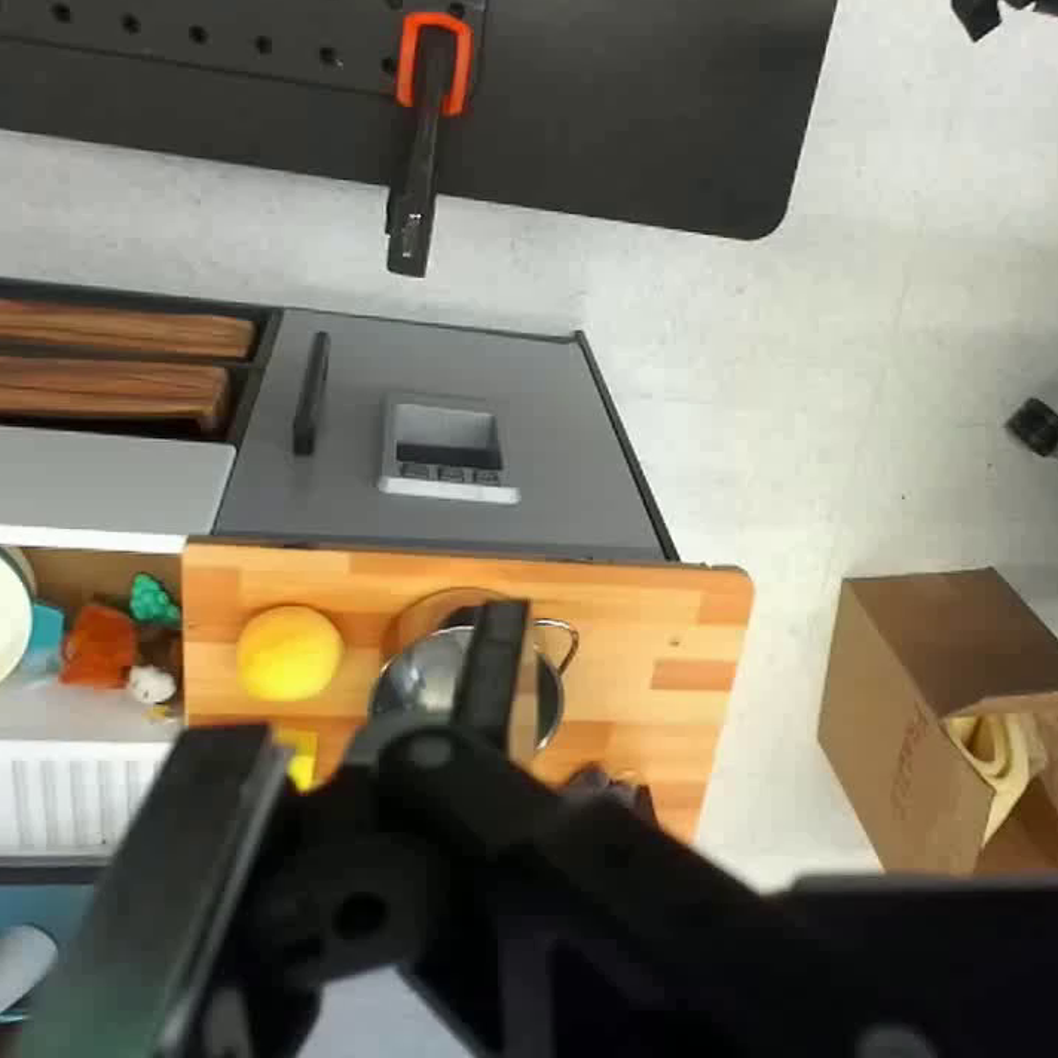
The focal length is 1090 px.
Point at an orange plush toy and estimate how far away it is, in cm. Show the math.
Pixel: (100, 644)
Edges: (96, 686), (106, 607)
Apparent size = sqrt((106 - 96)^2 + (686 - 607)^2) = 80 px
Physical size ≈ 5.7 cm
Distance from the camera = focal length * physical size / apparent size = 1090 * 5.7 / 80 = 77.7 cm
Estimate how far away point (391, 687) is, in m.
0.75
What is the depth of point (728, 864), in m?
1.72
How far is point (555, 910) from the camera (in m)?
0.09
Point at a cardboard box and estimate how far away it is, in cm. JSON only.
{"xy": [944, 651], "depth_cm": 137.0}
